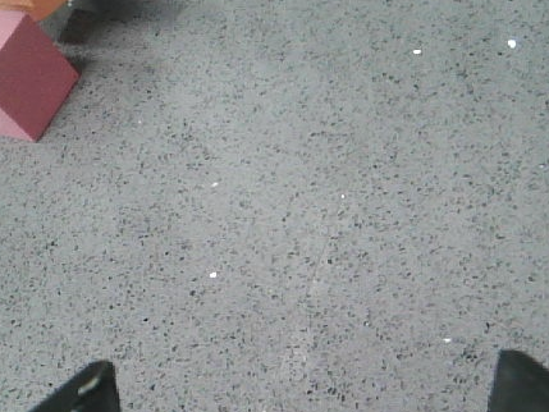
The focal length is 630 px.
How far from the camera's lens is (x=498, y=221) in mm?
305

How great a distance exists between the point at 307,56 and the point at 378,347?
197 mm

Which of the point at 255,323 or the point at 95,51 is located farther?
the point at 95,51

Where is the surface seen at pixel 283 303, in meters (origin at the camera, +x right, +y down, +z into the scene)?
(0.005, 0.050, 0.318)

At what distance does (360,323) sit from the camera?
300 millimetres

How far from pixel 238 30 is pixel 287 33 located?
0.037 metres

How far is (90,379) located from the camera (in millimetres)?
104

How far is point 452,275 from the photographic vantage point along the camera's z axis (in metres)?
0.298

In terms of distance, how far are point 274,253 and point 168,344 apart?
72mm

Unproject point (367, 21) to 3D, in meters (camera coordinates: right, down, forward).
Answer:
(0.059, -0.117, 0.403)

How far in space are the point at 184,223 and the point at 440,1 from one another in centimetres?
20.8

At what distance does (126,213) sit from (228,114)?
87mm

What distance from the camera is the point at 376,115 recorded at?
0.362 meters

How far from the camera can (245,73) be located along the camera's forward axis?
16.22 inches

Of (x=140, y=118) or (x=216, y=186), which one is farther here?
(x=140, y=118)

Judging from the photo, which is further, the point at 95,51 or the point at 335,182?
the point at 95,51

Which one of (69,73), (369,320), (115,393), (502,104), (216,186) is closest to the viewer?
(115,393)

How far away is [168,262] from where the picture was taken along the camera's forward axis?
35.3 centimetres

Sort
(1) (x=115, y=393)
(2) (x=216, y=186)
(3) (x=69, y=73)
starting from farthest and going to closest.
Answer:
(3) (x=69, y=73) > (2) (x=216, y=186) > (1) (x=115, y=393)

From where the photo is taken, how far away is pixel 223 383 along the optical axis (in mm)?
305

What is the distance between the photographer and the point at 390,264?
0.311 m

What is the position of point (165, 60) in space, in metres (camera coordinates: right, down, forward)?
(-0.074, -0.099, 0.441)

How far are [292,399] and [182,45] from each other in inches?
10.35
